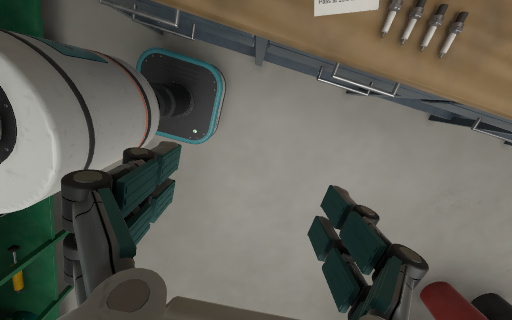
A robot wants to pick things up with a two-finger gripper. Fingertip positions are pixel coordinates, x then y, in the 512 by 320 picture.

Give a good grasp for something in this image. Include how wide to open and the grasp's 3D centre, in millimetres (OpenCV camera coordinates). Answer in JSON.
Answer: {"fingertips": [[440, 34], [459, 37]], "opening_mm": 43, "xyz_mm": [398, -254, 408]}

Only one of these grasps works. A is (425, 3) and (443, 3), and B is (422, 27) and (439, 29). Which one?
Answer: B

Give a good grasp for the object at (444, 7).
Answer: [[420, 27], [441, 30]]

